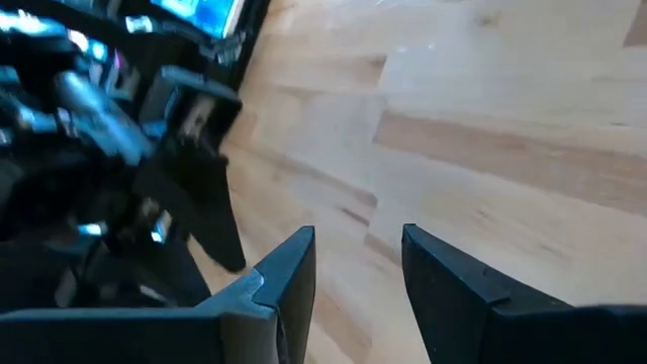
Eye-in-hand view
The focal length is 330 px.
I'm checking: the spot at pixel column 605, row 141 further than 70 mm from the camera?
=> Yep.
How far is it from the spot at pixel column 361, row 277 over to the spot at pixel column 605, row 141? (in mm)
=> 192
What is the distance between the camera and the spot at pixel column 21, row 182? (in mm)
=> 159
